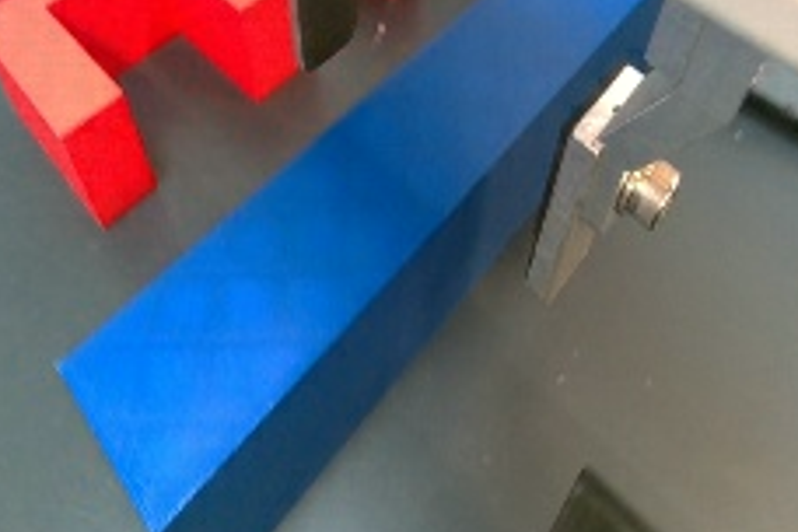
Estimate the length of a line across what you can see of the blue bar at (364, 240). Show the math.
Physical span: about 5.4 cm
Edge pixels: (285, 175), (450, 311)
Span in pixels = sqrt((450 - 285)^2 + (311 - 175)^2) = 214 px
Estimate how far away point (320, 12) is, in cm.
14.4
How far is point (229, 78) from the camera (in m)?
0.212
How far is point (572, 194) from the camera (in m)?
0.116
